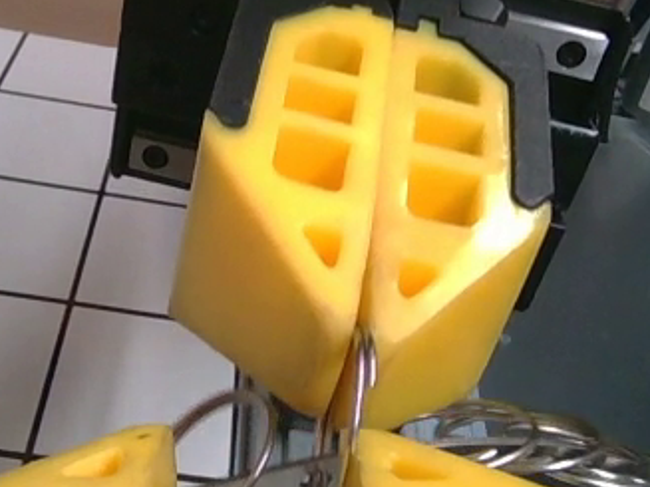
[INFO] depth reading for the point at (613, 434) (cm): 47.6
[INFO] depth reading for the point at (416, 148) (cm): 11.3
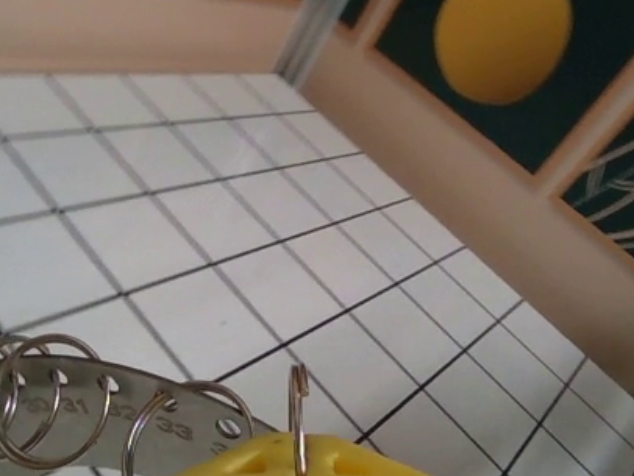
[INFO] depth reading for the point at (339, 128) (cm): 97.0
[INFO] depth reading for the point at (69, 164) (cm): 56.3
